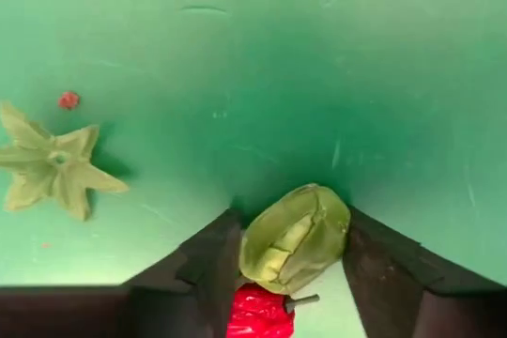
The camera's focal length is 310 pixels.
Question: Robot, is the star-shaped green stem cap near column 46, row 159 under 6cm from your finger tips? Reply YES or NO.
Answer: NO

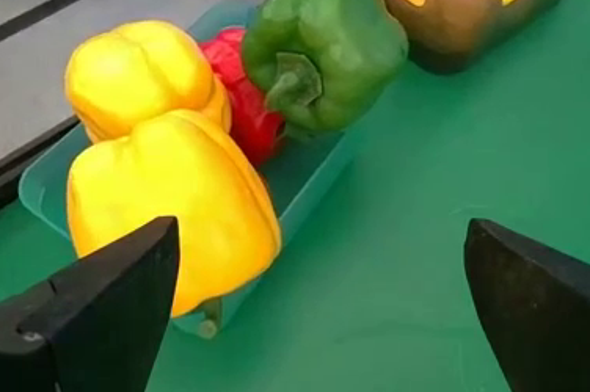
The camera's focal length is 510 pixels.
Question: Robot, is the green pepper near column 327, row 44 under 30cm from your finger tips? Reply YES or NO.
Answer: YES

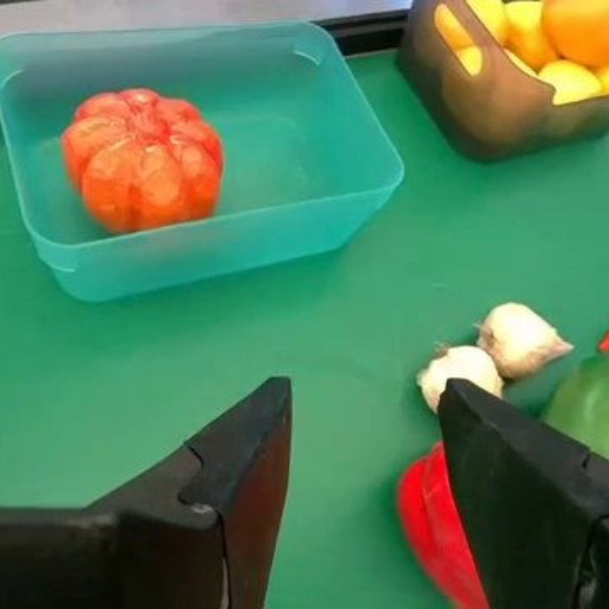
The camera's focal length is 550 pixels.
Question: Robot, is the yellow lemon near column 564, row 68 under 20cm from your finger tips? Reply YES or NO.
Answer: NO

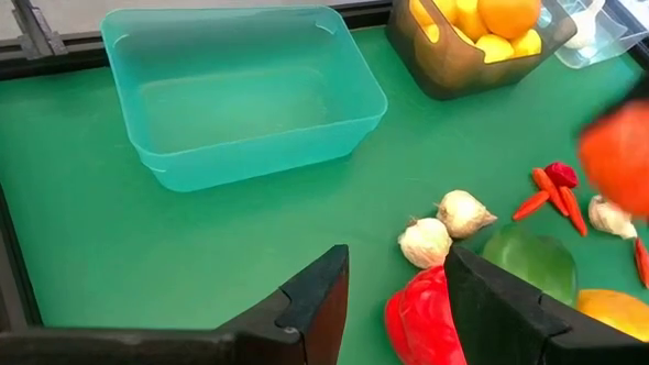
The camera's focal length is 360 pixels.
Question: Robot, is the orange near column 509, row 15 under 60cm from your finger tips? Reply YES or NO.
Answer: YES

